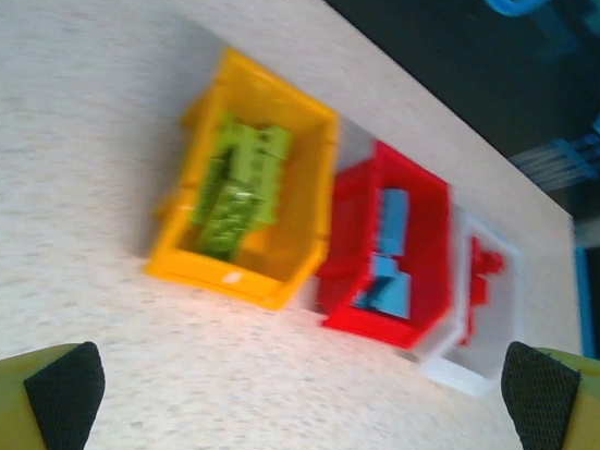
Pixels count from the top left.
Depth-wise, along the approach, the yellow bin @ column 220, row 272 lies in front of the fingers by 196 mm.
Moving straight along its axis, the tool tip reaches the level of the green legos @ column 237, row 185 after 249 mm.
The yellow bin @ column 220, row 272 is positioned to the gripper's left.
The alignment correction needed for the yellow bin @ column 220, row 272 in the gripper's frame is 63 mm to the left and 114 mm down.
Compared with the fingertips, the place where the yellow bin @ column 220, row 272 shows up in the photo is higher.
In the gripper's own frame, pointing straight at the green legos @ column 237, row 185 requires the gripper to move down.
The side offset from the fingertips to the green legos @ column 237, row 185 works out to 54 mm to the left.
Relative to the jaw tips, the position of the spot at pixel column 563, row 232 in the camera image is higher.
